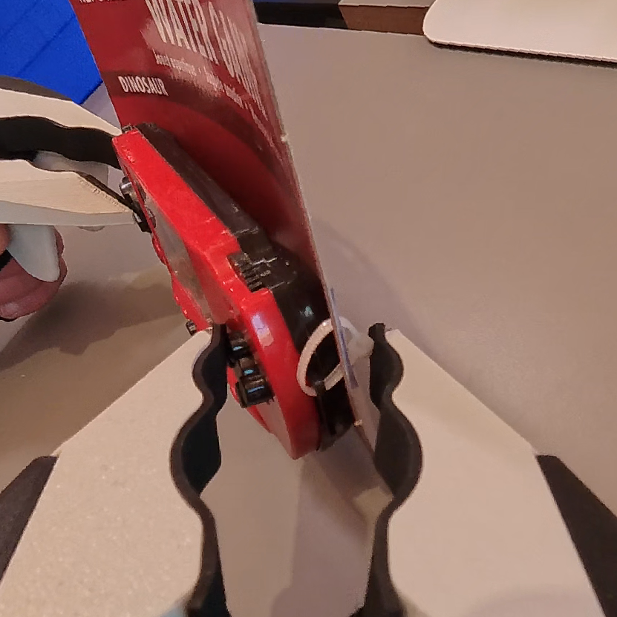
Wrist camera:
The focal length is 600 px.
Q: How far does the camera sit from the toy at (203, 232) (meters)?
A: Approximately 0.159 meters
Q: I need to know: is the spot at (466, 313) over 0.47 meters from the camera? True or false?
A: False
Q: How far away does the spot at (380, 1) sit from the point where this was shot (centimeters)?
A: Approximately 38.5 centimeters
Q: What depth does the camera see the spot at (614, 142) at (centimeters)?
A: Approximately 22.3 centimeters
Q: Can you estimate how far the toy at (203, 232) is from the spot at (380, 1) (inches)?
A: Approximately 11.2 inches
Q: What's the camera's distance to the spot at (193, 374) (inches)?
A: Approximately 4.4 inches
